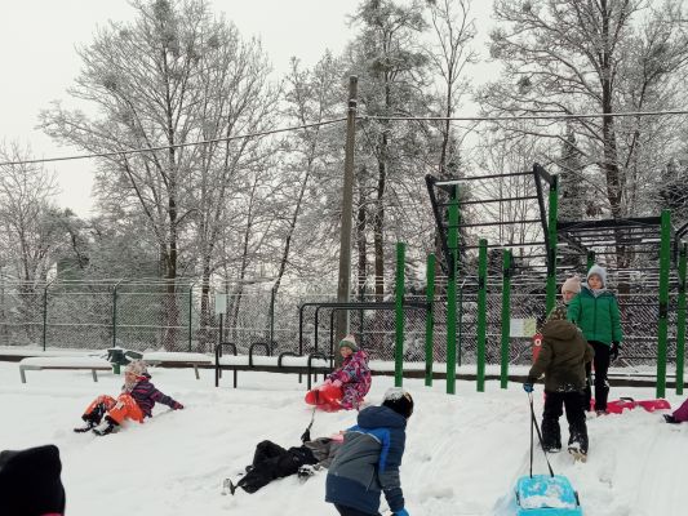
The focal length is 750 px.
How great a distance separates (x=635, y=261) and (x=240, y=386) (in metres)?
13.4

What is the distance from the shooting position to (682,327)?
1068cm

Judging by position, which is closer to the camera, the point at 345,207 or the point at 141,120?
the point at 345,207

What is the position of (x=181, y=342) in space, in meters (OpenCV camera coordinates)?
(-4.80, 2.50, 22.60)

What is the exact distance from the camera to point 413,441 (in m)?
7.87

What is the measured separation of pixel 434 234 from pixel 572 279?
48.8 feet

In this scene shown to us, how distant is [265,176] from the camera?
26.8 m

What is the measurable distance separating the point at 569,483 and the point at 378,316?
52.6ft

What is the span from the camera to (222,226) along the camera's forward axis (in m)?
25.9

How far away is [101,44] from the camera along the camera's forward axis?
1040 inches

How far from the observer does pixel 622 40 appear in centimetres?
2083

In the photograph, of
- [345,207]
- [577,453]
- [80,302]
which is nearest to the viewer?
[577,453]

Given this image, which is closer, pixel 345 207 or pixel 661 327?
pixel 661 327

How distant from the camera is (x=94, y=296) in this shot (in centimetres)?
2389

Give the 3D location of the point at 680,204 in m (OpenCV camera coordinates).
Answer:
(9.60, -1.53, 21.06)

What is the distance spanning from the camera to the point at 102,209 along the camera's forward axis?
88.0ft

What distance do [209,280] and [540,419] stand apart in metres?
17.5

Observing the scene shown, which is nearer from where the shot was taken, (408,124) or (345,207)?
(345,207)

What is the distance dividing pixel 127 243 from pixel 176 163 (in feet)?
15.5

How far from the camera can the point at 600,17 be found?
21326 millimetres

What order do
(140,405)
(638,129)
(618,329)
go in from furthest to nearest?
(638,129), (140,405), (618,329)

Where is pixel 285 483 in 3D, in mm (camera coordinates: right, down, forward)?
(-553, 2155, 7256)

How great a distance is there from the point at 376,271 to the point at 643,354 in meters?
8.87
